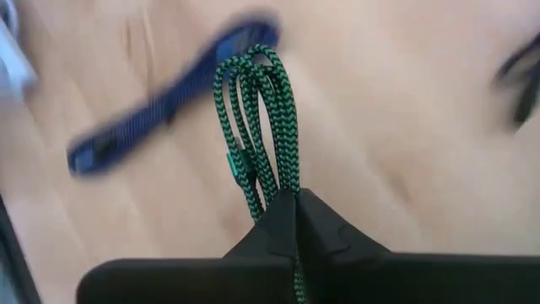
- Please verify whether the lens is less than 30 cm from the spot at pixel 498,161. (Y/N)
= Y
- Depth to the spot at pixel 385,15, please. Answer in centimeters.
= 16.1
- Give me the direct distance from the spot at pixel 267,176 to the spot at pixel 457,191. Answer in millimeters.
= 103
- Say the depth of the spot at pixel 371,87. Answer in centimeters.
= 15.9
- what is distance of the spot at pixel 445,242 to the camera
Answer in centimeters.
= 14.1
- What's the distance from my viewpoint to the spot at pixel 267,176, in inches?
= 4.6
